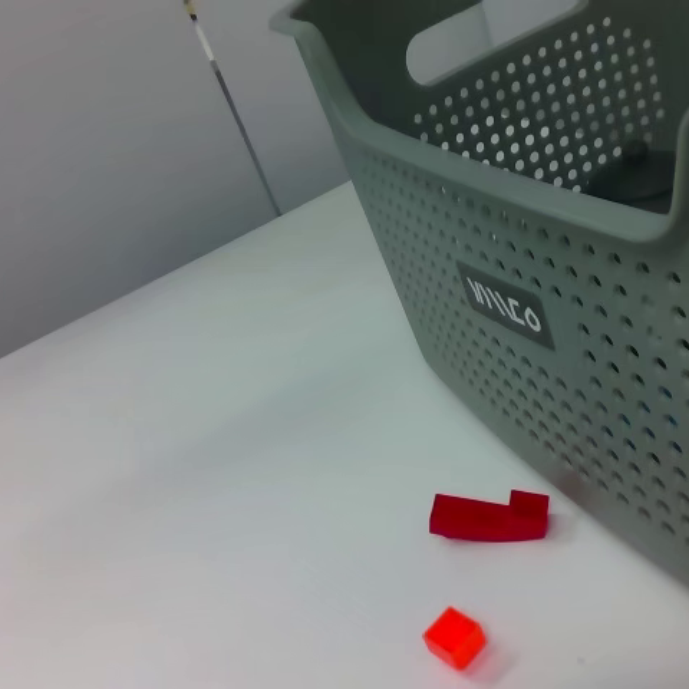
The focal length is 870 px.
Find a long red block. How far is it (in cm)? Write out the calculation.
Position in the image: (488, 517)
Edges: (431, 516), (549, 516)
Apparent size = 549 - 431 = 118 px
Real size ≈ 4.8 cm
Depth = focal length × real size / apparent size = 870 × 4.8 / 118 = 35.4 cm
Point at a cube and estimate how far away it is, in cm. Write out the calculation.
Position in the image: (455, 638)
Edges: (437, 619), (475, 657)
Apparent size = √((475 - 437)² + (657 - 619)²) = 54 px
Real size ≈ 1.9 cm
Depth = focal length × real size / apparent size = 870 × 1.9 / 54 = 30.6 cm
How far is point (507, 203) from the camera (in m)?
0.251
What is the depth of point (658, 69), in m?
0.501
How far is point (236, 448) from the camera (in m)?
0.471
